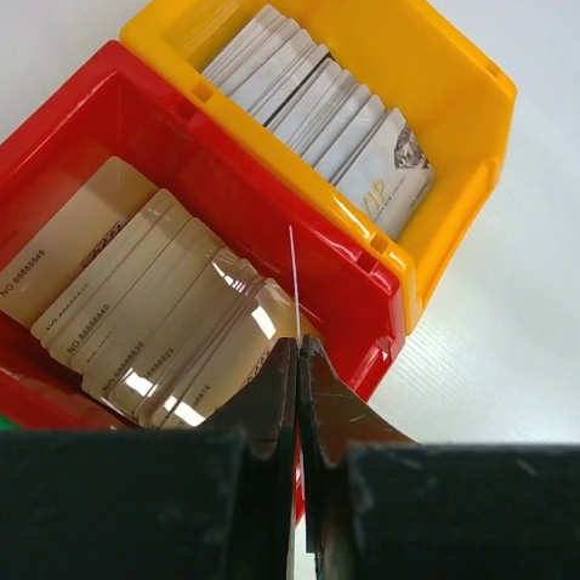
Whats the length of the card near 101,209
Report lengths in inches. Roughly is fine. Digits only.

3

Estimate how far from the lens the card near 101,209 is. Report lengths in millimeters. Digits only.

220

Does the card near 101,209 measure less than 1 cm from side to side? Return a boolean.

false

